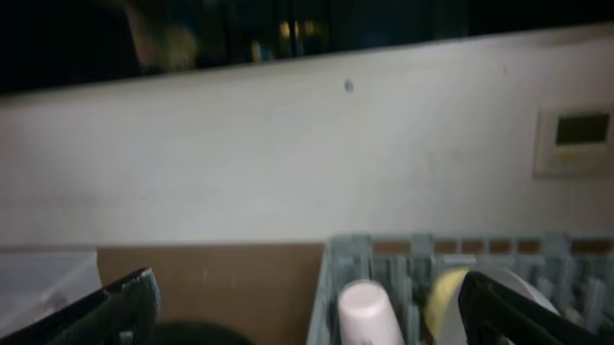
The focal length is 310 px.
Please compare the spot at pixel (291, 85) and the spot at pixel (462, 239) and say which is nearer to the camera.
spot at pixel (462, 239)

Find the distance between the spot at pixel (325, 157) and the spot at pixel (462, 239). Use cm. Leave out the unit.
29.2

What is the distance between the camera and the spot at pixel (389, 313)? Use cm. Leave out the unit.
34.3

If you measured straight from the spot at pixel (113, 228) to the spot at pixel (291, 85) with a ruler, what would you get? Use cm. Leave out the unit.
57.1

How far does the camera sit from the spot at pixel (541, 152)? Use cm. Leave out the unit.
57.9

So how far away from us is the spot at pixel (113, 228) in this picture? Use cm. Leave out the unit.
77.3

